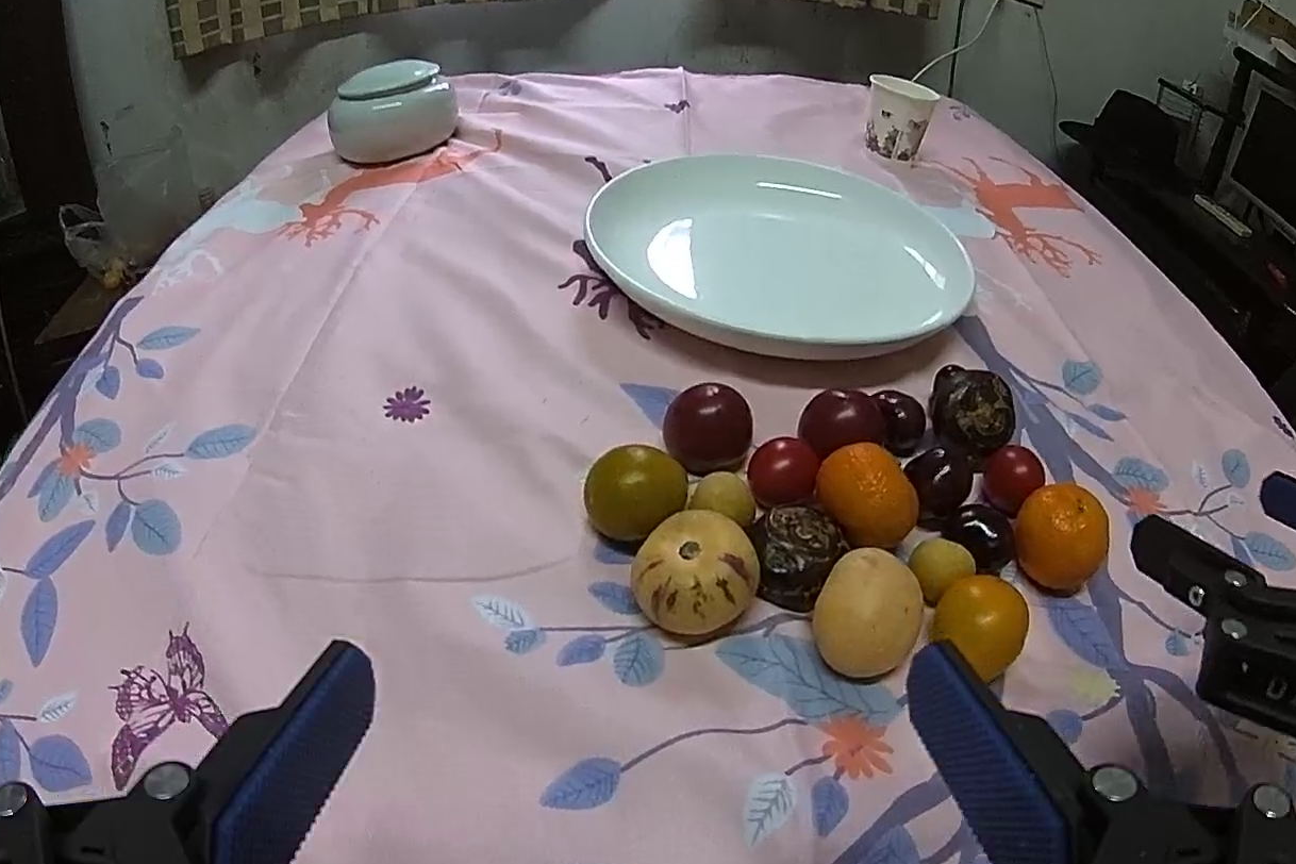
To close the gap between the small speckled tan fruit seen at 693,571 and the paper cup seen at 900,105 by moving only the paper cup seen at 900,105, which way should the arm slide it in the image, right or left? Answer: left
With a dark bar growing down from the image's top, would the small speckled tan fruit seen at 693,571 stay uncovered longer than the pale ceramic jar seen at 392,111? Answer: yes
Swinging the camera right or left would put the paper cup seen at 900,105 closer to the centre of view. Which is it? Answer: right
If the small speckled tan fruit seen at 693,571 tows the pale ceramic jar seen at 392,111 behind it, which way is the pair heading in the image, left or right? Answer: right
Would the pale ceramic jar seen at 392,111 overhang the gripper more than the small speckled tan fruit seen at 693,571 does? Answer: yes
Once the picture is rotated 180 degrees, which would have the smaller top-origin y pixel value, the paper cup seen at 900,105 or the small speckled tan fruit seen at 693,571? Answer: the small speckled tan fruit
